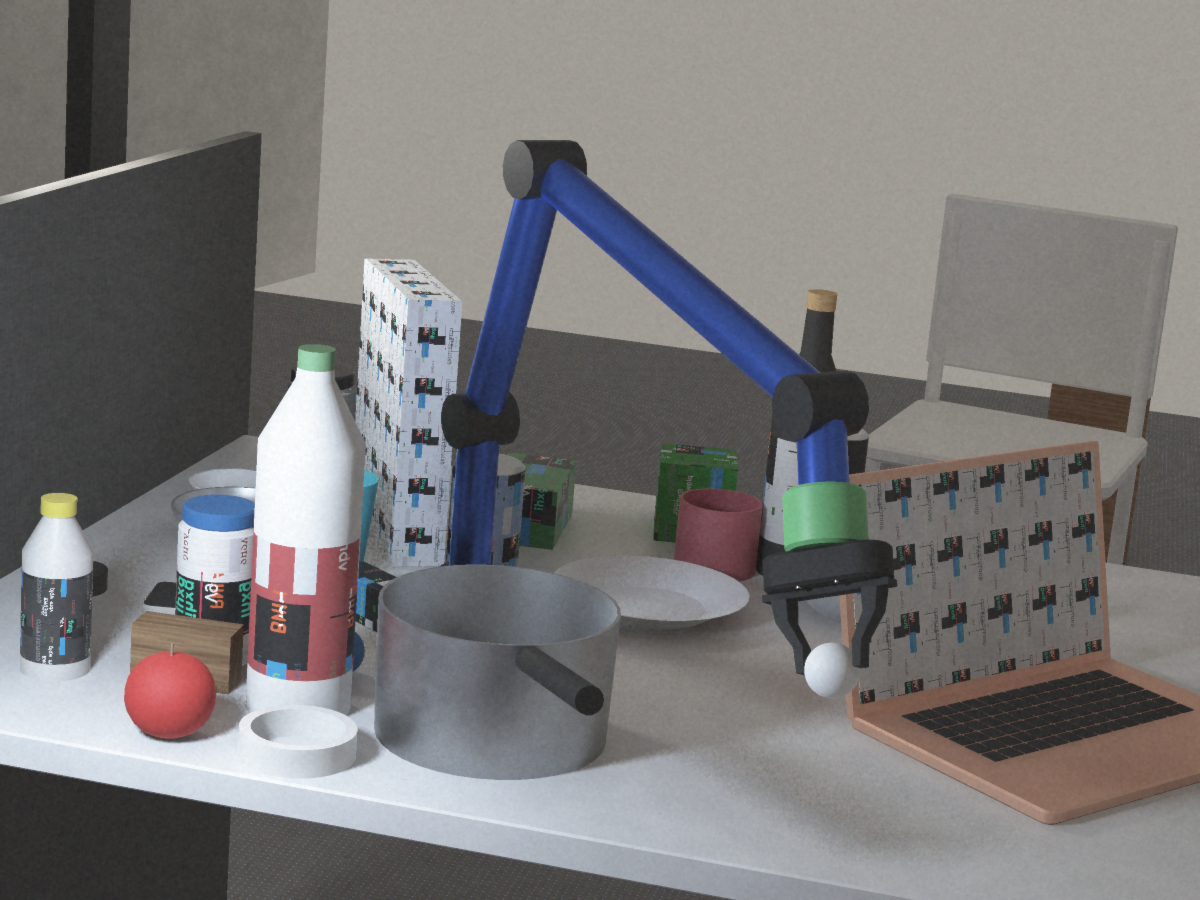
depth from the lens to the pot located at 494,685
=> 1.80 m
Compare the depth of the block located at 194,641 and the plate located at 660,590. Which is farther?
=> The plate
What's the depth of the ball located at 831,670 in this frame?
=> 1.74 m
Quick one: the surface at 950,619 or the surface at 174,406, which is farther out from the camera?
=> The surface at 174,406
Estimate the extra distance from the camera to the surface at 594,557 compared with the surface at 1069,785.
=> 0.52 m
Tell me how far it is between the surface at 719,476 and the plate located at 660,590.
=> 0.20 m
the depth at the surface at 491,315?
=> 2.11 m
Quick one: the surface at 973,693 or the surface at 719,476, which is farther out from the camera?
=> The surface at 719,476
